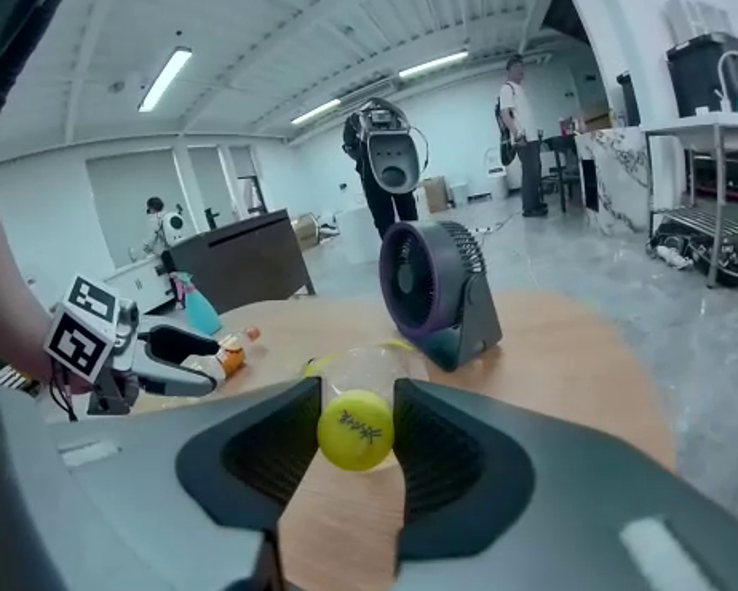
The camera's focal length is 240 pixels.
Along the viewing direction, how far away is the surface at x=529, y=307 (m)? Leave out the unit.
0.36
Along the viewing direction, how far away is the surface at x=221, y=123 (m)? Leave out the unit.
3.34
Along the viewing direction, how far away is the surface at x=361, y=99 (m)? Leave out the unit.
3.75
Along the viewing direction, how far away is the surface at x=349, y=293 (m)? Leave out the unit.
1.86
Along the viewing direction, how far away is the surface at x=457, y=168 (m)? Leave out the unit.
4.23
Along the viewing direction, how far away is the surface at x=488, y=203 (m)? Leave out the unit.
3.76
